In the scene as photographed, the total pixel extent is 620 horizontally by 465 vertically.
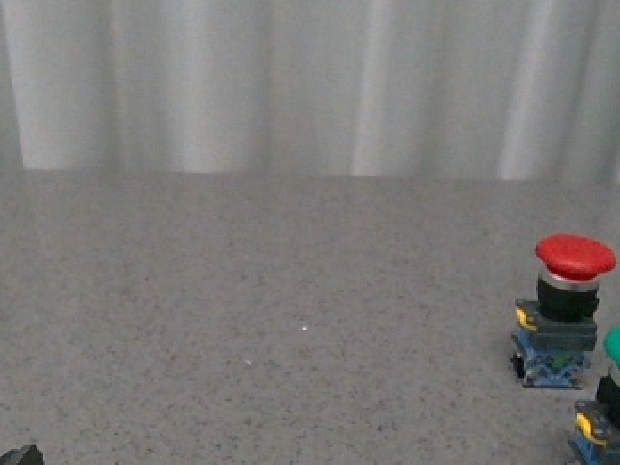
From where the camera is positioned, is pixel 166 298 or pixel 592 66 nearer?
pixel 166 298

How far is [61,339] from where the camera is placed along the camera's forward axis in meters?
0.396

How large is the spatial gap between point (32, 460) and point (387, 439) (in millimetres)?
262

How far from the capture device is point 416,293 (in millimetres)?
468

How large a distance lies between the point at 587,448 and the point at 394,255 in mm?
244

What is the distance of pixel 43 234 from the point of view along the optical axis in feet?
1.735

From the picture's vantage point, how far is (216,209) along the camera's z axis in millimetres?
590

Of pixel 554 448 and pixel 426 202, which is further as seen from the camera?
pixel 426 202

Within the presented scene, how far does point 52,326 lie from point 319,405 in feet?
0.556

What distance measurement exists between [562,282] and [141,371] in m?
0.219

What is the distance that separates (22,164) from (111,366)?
371 mm

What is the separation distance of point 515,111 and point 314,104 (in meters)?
0.183

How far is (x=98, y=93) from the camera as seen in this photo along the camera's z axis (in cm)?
66.4

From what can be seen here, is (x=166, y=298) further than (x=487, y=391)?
Yes

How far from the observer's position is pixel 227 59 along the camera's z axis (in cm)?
64.7

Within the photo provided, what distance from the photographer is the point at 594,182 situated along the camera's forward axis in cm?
71.4

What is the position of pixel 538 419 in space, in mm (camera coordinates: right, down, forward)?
(114, 93, 353)

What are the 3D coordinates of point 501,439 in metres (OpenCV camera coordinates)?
(0.091, 0.098, 0.336)

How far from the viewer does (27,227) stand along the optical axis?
541mm

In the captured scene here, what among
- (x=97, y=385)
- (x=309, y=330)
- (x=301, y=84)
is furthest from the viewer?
(x=301, y=84)

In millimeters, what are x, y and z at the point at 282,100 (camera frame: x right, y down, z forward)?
(-26, -121, 678)

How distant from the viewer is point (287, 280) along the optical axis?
0.476m

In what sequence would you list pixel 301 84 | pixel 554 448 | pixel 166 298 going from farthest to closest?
pixel 301 84 > pixel 166 298 > pixel 554 448
